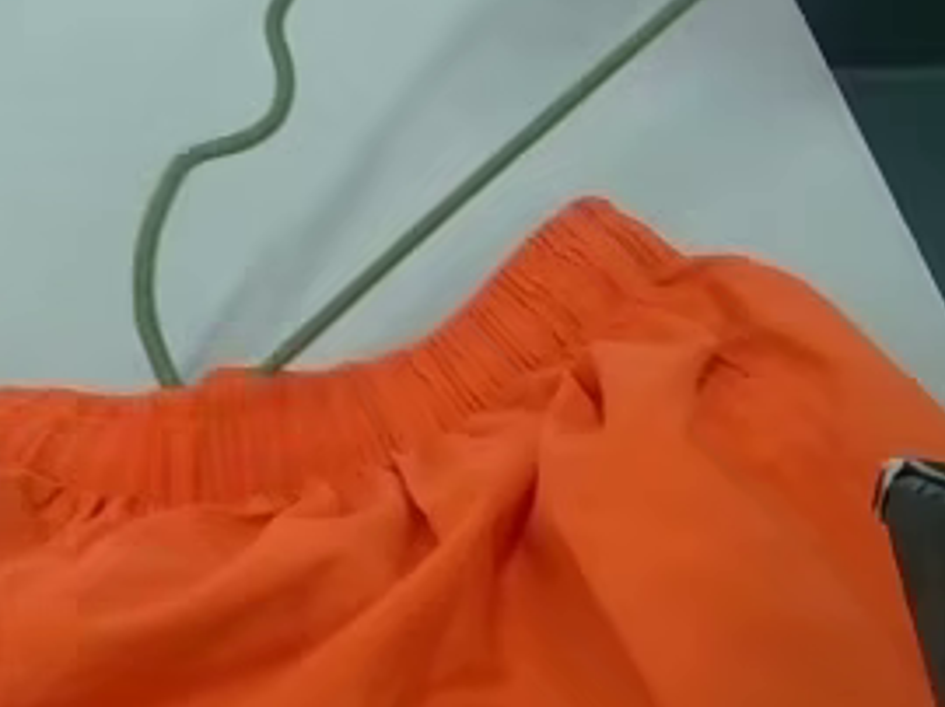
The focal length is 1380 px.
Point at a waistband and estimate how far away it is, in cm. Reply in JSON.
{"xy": [243, 435], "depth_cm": 29.3}
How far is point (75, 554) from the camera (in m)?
0.275
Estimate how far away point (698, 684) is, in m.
0.222
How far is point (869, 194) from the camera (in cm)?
33.4
